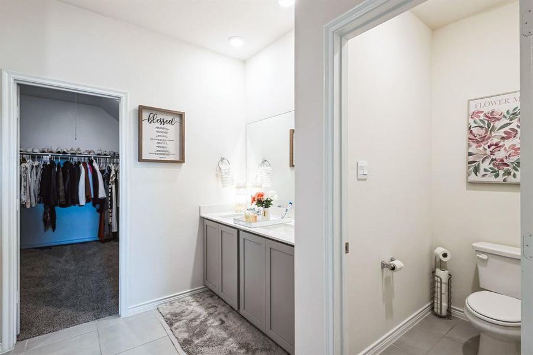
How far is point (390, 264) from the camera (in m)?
1.88
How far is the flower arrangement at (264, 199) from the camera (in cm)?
253.5
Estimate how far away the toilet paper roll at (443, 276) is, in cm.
232.6
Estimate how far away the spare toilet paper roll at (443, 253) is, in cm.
231.8
